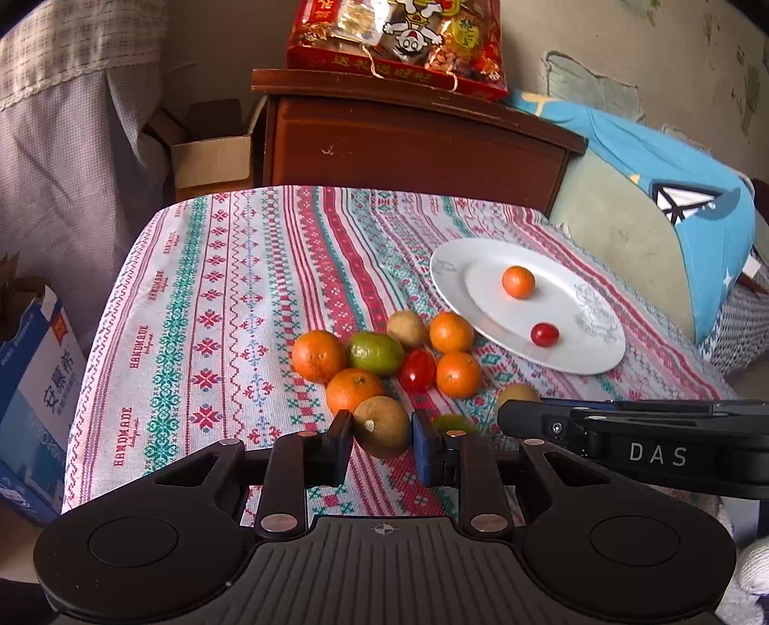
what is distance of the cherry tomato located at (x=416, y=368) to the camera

approx. 218 mm

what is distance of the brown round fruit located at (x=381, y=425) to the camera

approx. 141 mm

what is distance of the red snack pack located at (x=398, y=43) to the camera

approx. 455 mm

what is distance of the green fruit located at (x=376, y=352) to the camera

approx. 214 mm

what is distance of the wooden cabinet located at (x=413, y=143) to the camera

approx. 407 mm

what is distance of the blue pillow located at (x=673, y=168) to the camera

approx. 320 mm

